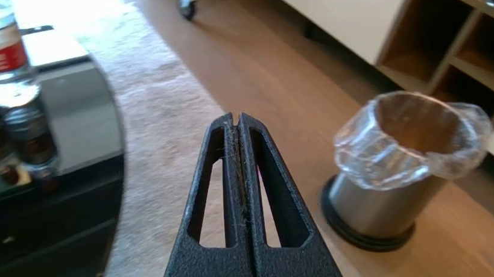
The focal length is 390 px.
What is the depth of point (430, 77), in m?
1.155
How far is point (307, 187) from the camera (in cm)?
103.3
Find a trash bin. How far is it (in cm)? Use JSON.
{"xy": [379, 186], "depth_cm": 68.8}
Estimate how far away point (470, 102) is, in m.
1.078
